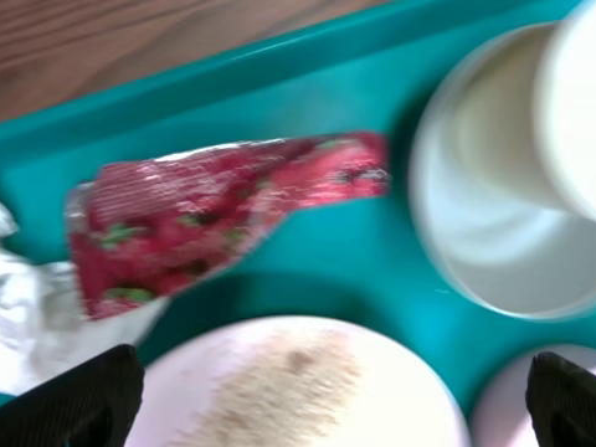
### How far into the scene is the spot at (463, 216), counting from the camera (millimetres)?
roughly 201 millimetres

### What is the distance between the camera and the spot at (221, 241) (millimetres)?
roughly 166 millimetres

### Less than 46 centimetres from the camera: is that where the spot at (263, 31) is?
yes

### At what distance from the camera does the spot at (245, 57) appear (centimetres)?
roughly 17.0 centimetres

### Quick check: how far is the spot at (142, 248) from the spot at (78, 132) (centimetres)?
roughly 6.0 centimetres

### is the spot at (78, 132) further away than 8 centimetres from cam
yes

